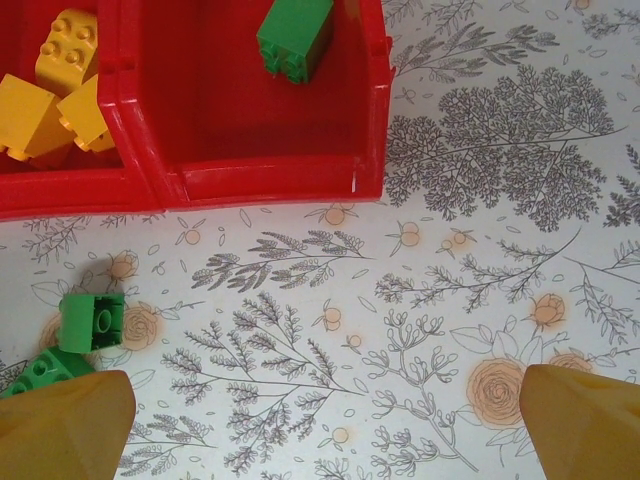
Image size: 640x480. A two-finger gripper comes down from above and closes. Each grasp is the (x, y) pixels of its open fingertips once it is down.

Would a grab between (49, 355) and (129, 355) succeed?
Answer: No

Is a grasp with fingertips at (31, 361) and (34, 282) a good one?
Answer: No

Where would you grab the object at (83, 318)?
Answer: [[73, 265], [135, 368]]

